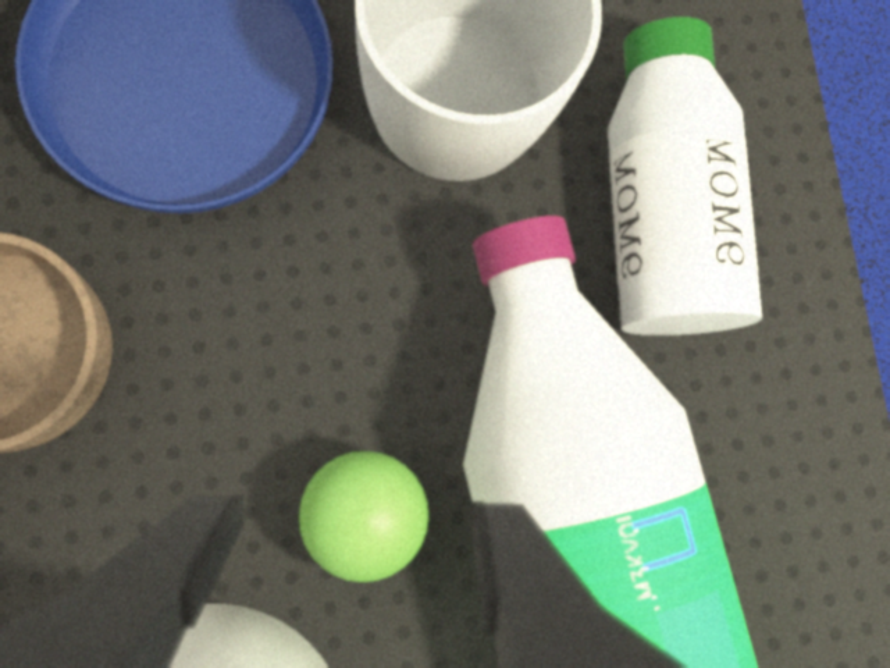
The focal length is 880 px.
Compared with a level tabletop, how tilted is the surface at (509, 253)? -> 30 degrees
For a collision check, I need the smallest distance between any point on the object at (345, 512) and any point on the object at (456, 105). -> 97 millimeters
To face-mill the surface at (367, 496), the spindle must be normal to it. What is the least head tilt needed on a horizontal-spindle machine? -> 70 degrees
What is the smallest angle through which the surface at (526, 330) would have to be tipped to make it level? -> 39 degrees
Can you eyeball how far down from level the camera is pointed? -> 79 degrees
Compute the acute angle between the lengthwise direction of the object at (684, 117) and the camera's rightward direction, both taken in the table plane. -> 88 degrees
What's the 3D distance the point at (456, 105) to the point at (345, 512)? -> 151 millimeters
